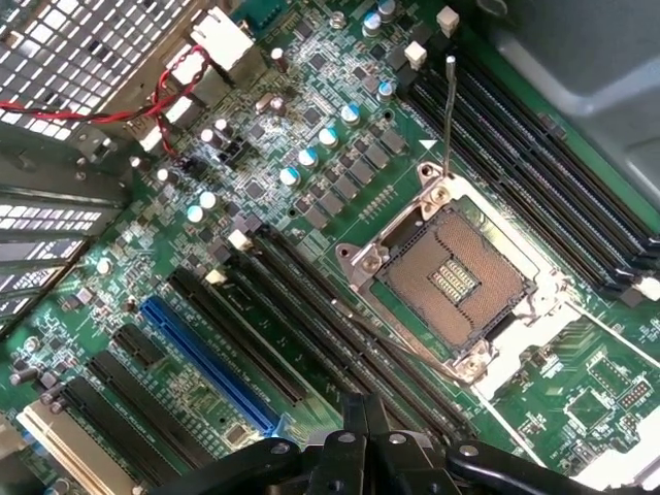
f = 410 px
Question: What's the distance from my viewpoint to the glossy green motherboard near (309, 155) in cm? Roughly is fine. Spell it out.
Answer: Nineteen centimetres

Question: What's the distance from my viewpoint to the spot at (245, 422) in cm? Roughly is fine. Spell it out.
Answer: Twenty-one centimetres

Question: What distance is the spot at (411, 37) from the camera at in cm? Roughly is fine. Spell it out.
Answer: Nineteen centimetres

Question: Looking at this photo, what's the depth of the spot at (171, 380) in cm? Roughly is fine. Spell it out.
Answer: Twenty-one centimetres

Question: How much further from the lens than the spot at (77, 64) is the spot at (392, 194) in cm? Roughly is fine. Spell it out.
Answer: Five centimetres

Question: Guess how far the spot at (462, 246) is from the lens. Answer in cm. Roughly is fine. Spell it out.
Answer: Twenty centimetres

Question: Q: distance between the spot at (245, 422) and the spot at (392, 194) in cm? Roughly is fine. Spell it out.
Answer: Fourteen centimetres

